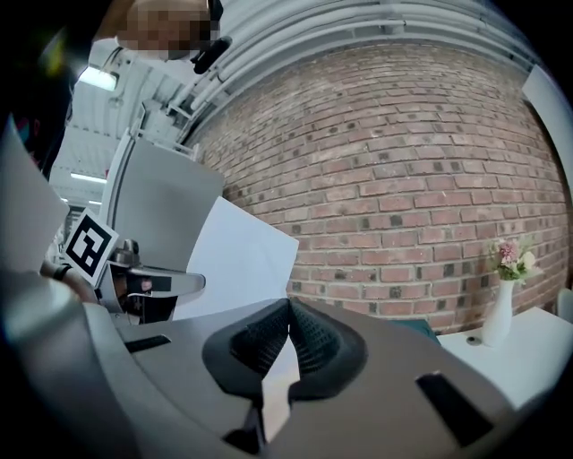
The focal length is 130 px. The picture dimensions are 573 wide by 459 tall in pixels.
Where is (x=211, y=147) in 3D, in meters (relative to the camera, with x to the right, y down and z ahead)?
(-0.722, -0.786, 1.060)

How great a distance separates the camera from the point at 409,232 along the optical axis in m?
0.365

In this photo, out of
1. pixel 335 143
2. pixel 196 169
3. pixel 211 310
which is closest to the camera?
pixel 211 310

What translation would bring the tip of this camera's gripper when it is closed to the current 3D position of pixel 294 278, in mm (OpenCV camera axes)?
(31, 148, 448)

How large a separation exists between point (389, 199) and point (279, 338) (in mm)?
515

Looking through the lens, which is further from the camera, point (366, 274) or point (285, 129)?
point (285, 129)

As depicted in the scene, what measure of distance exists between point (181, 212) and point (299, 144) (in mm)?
647

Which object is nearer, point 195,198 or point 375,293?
point 375,293

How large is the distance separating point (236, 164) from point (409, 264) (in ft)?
3.391

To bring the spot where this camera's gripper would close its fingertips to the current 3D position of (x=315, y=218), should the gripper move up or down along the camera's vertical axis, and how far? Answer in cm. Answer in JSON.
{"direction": "up", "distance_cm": 10.3}

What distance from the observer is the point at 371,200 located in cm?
43.4

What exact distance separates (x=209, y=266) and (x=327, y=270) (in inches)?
16.25

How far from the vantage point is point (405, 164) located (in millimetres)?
376

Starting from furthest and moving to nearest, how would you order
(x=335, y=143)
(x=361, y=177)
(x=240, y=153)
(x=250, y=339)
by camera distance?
(x=240, y=153) → (x=335, y=143) → (x=361, y=177) → (x=250, y=339)

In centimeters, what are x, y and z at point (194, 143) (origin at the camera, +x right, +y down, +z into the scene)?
(-120.2, -111.6, 135.8)

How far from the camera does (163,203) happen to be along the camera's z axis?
45.4 centimetres

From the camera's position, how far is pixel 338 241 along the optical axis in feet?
1.576

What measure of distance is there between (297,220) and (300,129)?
47.6 centimetres

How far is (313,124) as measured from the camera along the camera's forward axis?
0.565 metres

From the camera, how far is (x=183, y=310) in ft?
0.510

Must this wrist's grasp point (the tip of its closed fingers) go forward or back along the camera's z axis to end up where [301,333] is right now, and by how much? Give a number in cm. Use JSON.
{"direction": "back", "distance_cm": 2.1}

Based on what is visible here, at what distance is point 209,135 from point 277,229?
1.391 meters

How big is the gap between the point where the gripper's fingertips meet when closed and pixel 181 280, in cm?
14.0

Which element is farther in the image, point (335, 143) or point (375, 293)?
point (335, 143)

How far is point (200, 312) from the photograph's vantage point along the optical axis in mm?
169

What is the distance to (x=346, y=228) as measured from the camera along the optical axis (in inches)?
18.48

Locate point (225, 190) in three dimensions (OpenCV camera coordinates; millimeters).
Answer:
(-427, -272, 846)
